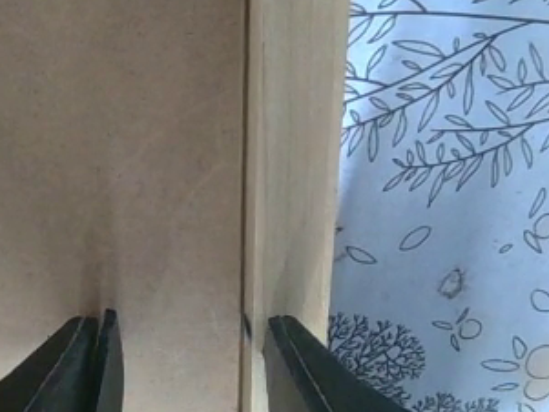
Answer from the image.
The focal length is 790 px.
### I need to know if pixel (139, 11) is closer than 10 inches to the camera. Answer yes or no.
Yes.

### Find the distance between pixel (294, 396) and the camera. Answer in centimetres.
10.7 centimetres.

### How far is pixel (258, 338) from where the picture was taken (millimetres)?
160 millimetres.

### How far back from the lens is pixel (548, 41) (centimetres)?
15.9 centimetres.

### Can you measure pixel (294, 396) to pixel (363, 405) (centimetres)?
1.4 centimetres.

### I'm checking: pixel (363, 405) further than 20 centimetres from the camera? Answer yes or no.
No.

